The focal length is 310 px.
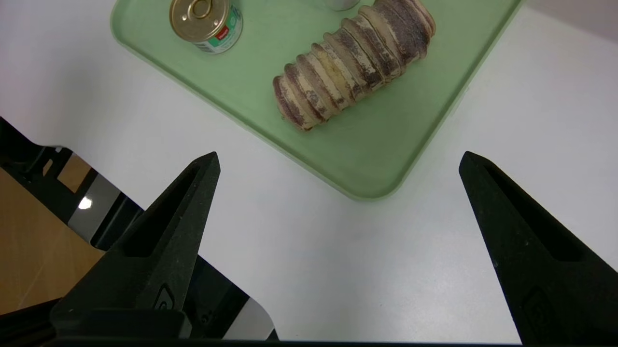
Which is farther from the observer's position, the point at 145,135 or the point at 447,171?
the point at 145,135

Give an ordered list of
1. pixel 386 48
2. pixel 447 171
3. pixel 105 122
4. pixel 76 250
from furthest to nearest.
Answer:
pixel 76 250
pixel 105 122
pixel 447 171
pixel 386 48

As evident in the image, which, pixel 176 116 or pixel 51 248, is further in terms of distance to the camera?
pixel 51 248

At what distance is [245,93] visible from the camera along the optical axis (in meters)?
0.328

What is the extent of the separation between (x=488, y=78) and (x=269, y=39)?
0.215 metres

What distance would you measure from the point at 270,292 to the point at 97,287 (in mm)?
259

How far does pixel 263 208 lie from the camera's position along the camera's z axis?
31.9 cm

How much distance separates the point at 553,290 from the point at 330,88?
226 mm

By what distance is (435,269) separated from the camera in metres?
0.278

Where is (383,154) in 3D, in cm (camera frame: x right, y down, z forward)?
(6.7, -1.9, 29.3)

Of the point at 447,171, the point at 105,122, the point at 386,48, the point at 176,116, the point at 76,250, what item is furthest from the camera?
the point at 76,250

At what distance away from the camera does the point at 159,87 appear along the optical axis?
35.6cm

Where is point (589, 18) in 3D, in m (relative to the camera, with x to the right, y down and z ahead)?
(0.235, -0.133, 0.263)

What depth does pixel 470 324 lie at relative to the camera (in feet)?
0.884

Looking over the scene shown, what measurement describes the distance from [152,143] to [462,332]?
1.201 feet

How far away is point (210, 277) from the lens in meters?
0.453

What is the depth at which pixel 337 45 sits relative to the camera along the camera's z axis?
264 millimetres

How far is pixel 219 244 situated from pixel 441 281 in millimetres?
218

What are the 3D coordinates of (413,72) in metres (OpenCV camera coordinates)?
(0.094, -0.096, 0.290)

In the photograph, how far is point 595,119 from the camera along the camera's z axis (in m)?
0.257

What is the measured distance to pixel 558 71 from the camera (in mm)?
265

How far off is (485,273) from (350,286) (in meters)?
0.118

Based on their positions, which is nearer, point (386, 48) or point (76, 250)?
point (386, 48)
